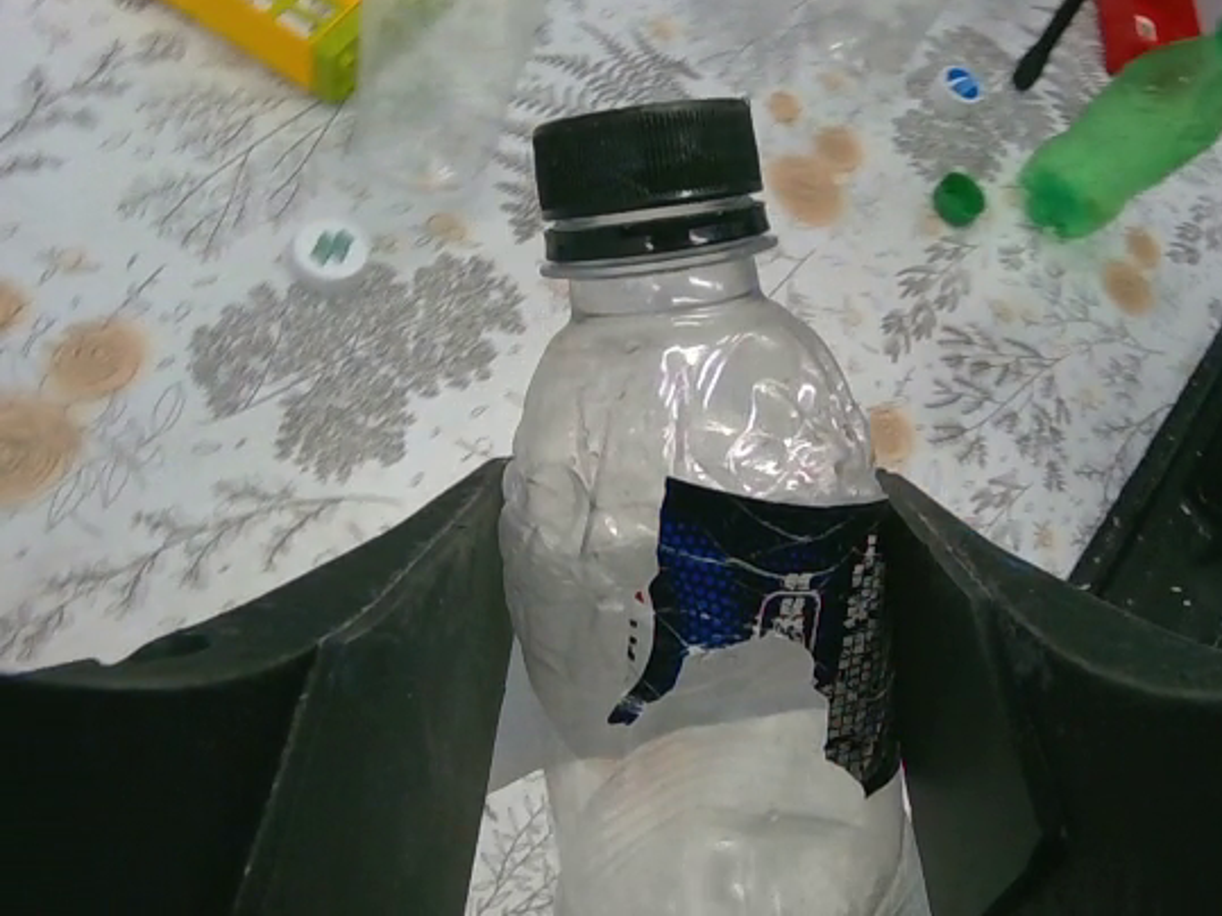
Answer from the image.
In actual dimensions, is the white cap located at (x=329, y=252) or the bottle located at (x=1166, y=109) shorter in length?
1: the white cap 2: the bottle
1
The label is where the white cap located at (x=329, y=252) needs to go. Does it have to move closer to the camera or farther from the camera?
1: closer 2: farther
1
The bottle stays where it is. Does the white cap located at (x=329, y=252) need to be moved left or right to reach it?
1: left 2: right
2
Versus the bottle, is the label closer or farther in camera depth?
1: closer 2: farther
1
Keeping the label where it is, which way must the bottle be moved to reach it, right or left?
1: left 2: right
1
Which way in the image, up or down, should the robot move the bottle to put it at the white cap located at (x=329, y=252)?
1: up 2: down
2
